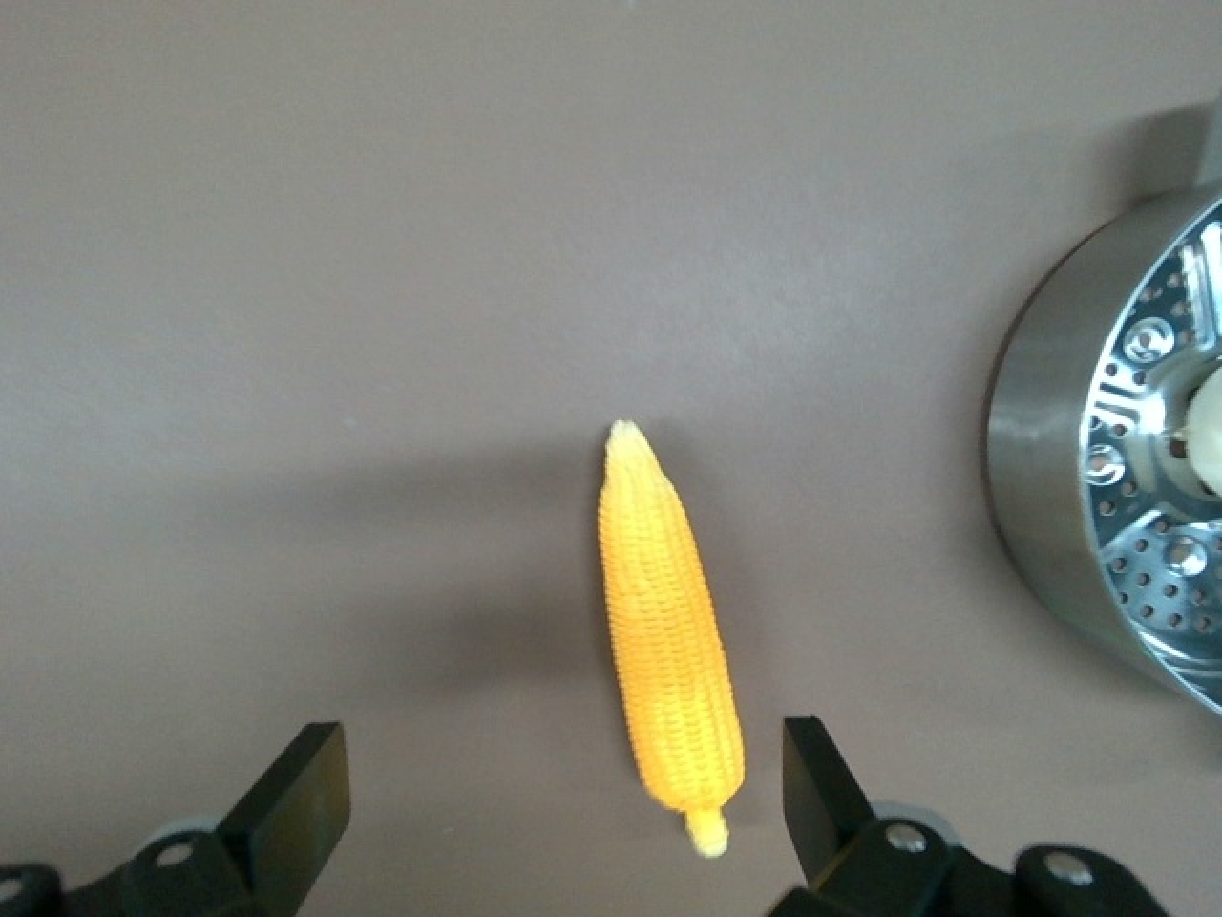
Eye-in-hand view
* **length (the corn) (centimeters):** 20
* **the corn est. width (centimeters):** 5
* **camera-to-corn distance (centimeters):** 31
